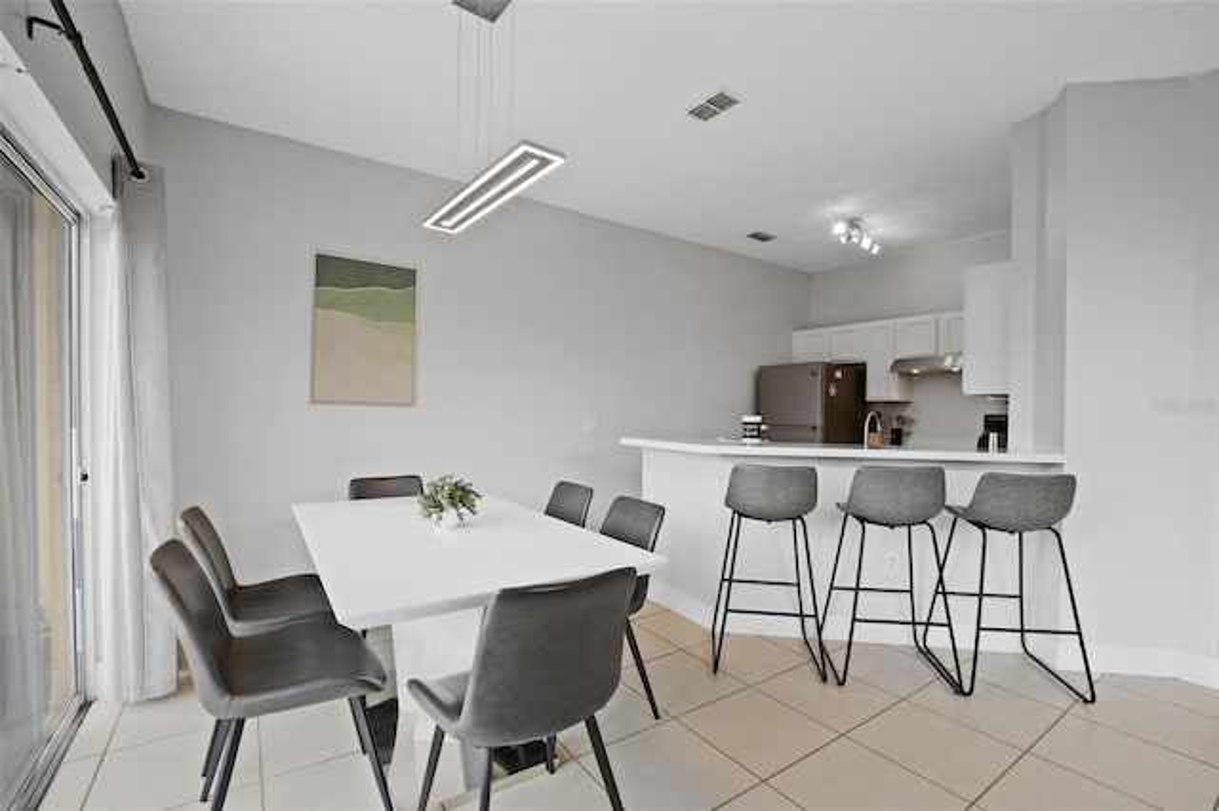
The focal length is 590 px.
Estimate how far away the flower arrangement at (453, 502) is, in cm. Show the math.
Endpoints: (418, 498), (481, 498)
Real size ≈ 25.4 cm
Size in the image = 481 - 418 = 63 px
Depth = focal length × real size / size in the image = 590 × 25.4 / 63 = 237.9 cm
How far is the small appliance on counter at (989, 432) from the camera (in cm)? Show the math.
Endpoints: (991, 413), (991, 451)
Real size ≈ 31.2 cm
Size in the image = 451 - 413 = 38 px
Depth = focal length × real size / size in the image = 590 × 31.2 / 38 = 484.4 cm
